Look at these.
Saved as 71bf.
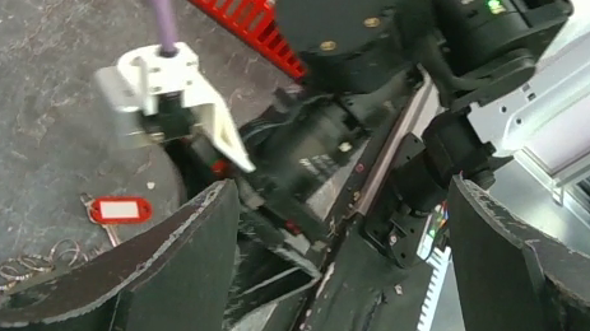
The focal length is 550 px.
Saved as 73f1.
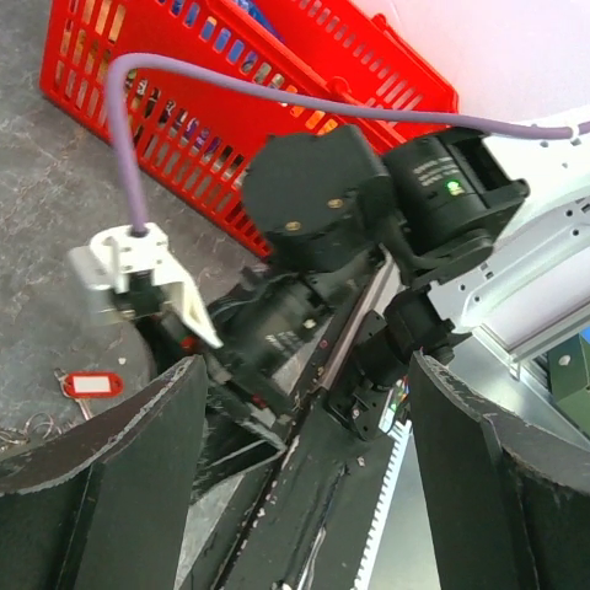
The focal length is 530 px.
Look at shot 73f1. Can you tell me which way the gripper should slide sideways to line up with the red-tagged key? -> Left.
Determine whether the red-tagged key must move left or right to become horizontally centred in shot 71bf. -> Right.
